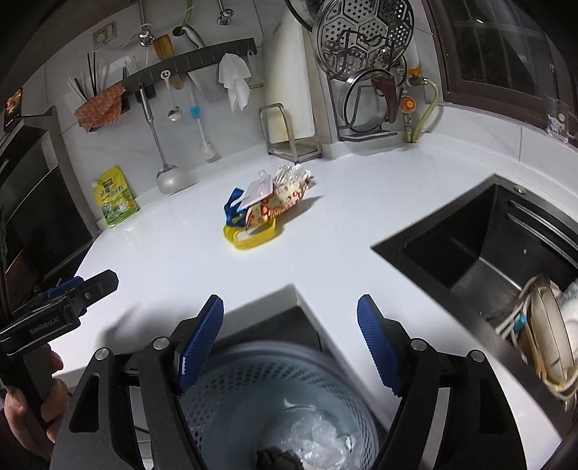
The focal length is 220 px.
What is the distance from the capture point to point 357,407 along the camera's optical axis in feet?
0.616

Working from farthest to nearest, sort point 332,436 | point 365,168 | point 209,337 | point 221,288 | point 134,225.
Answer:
1. point 134,225
2. point 365,168
3. point 332,436
4. point 221,288
5. point 209,337

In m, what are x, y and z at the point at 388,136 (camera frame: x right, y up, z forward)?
(0.257, 0.290, 0.489)

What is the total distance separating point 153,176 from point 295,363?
26.89 inches

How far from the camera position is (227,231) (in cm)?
31.0

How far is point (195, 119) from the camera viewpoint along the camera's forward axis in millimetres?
565

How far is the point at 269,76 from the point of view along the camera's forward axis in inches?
19.93

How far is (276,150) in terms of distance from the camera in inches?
25.43

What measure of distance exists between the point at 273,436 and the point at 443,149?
0.822 m

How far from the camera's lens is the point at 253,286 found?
0.233m

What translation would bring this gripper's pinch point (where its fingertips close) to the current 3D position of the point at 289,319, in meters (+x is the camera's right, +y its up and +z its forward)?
(-0.002, -0.051, 0.134)

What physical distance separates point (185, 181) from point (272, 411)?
650mm

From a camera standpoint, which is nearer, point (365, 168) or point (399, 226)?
point (399, 226)

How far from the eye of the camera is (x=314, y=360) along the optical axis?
0.699 ft

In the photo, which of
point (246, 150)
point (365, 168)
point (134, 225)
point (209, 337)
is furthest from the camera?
point (246, 150)

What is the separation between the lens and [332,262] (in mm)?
237

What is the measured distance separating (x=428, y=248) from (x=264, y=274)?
21.4 cm

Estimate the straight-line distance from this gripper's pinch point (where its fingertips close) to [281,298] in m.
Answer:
0.103

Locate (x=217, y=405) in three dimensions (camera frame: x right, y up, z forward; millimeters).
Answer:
(-109, -237, 258)

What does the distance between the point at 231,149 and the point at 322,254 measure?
581 millimetres

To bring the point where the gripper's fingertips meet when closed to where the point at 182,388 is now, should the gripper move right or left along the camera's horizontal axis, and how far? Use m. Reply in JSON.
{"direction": "left", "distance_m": 0.039}

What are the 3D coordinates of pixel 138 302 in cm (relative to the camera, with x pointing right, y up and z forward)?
(-20.7, -7.5, 24.6)

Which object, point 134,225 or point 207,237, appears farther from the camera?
point 134,225

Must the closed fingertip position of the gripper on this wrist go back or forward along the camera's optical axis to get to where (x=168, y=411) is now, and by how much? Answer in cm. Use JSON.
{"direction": "back", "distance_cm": 8.6}

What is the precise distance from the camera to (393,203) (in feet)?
1.009

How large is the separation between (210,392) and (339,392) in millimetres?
174

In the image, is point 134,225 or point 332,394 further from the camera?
point 134,225
